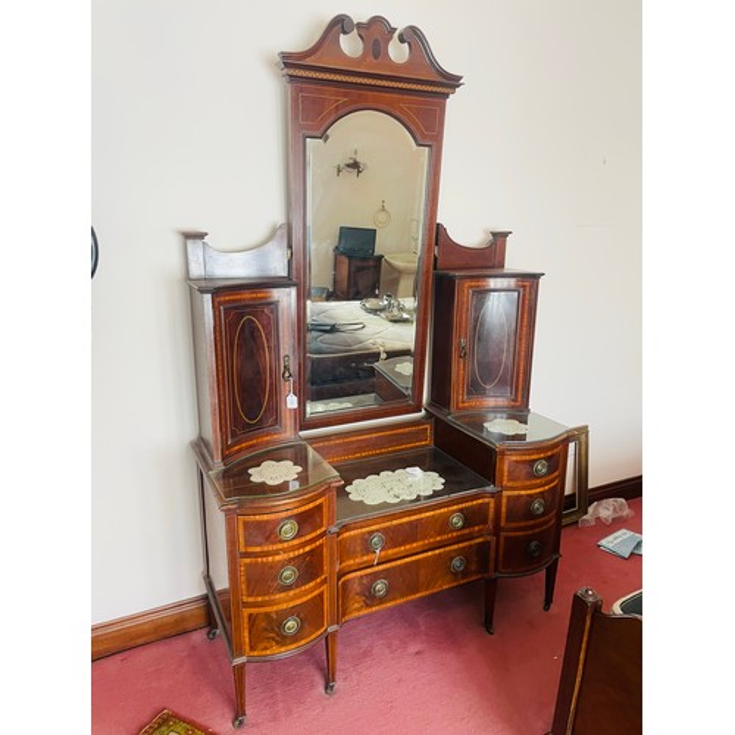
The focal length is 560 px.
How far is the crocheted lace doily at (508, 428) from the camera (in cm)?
214.6
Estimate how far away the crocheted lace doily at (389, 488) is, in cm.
197.1
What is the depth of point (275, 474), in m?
1.73
